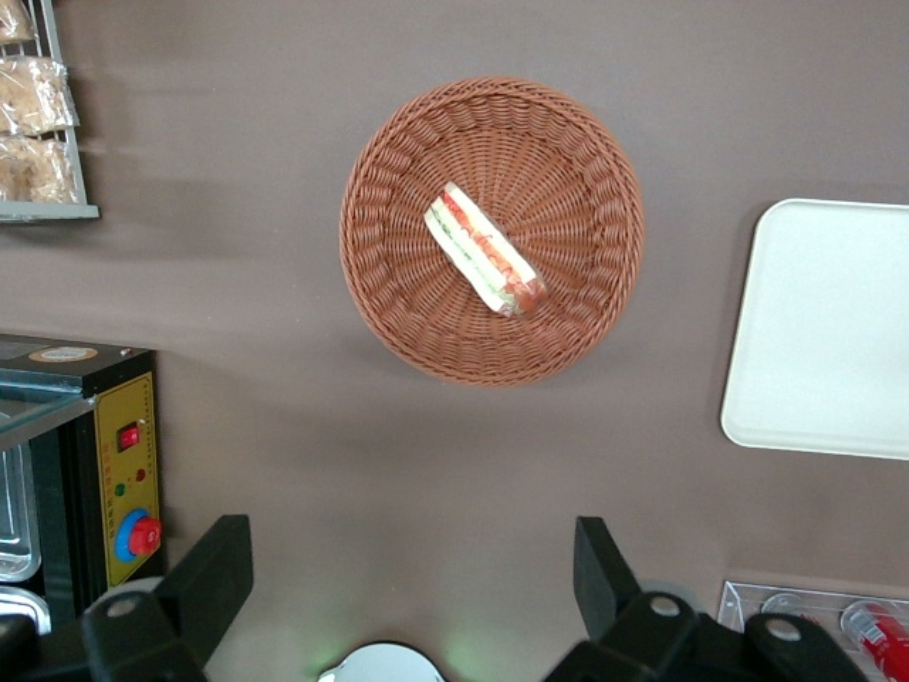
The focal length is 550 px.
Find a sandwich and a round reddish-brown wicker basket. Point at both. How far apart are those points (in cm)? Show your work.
Sandwich: at (485, 272), depth: about 48.5 cm
Round reddish-brown wicker basket: at (412, 169), depth: about 56.3 cm
Offset across the image: about 13.5 cm
Depth offset = 56.3 - 48.5 = 7.8 cm
Total distance = sqrt(offset across the image^2 + depth offset^2) = sqrt(13.5^2 + 7.8^2) = 15.6 cm
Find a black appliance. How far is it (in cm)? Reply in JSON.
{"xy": [85, 469], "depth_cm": 54.1}
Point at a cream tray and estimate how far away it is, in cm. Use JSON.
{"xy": [823, 328], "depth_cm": 57.5}
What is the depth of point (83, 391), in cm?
52.1
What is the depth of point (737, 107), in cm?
53.3
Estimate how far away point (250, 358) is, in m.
0.64
